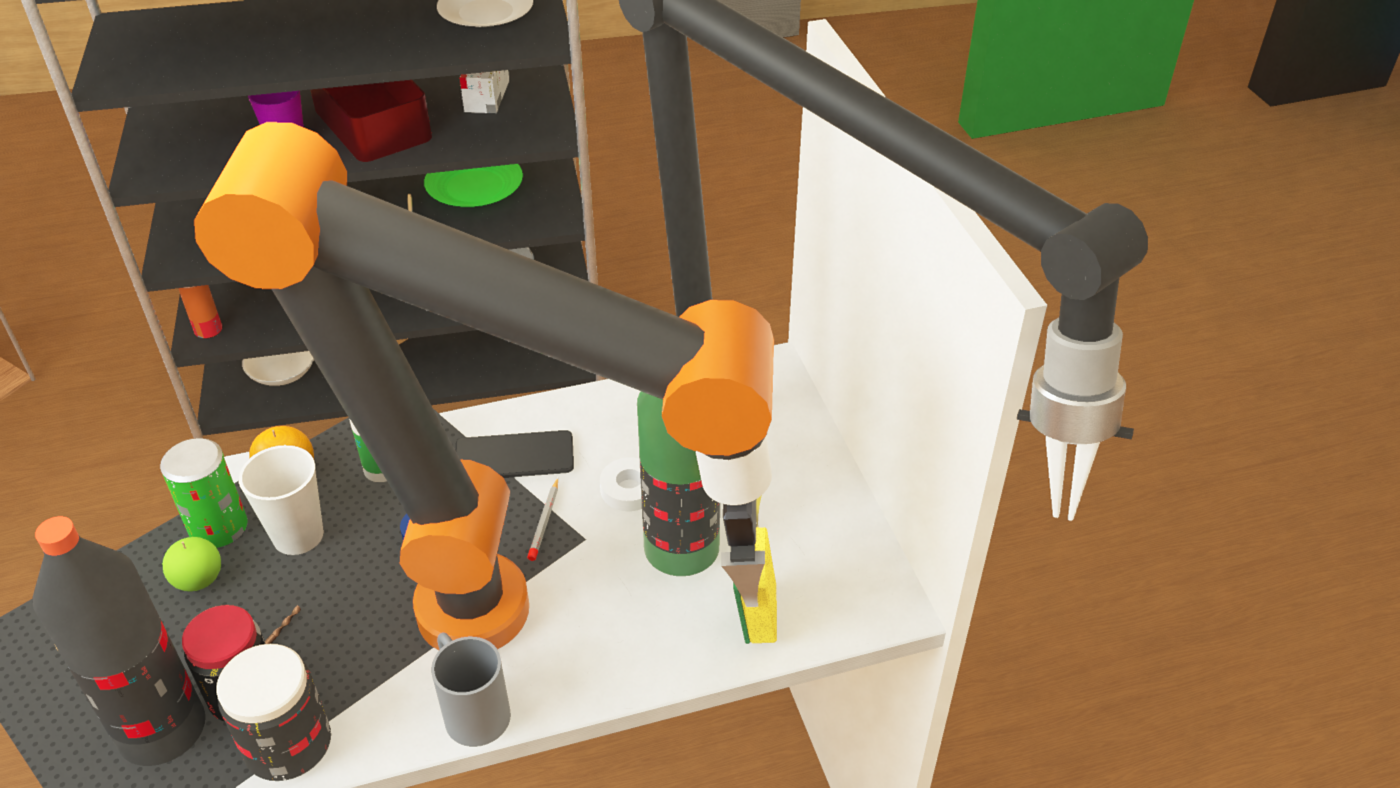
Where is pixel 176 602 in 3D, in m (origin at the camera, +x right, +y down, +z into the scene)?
(-0.582, 0.232, 1.418)

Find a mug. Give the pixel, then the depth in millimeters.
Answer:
(469, 673), 1310 millimeters

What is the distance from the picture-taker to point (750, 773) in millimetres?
2043

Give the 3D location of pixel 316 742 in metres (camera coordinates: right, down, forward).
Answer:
(-0.376, 0.342, 1.252)

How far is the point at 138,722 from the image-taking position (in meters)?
1.221

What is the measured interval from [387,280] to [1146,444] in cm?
193.0

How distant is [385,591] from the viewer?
1.429m

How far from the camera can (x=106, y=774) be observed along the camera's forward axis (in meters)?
1.266

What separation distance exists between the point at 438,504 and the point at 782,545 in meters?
0.430

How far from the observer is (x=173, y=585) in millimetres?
1406

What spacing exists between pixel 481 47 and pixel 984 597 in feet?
4.302

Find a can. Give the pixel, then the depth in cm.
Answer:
[204,491], 140.7 cm

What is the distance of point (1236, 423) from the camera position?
2613 mm

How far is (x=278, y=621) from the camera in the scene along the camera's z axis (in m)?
1.399

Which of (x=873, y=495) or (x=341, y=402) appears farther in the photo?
(x=873, y=495)

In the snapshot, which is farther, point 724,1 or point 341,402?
point 724,1

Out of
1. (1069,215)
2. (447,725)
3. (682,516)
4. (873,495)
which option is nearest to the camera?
(1069,215)

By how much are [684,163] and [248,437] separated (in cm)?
158.0

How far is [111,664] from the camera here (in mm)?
1157
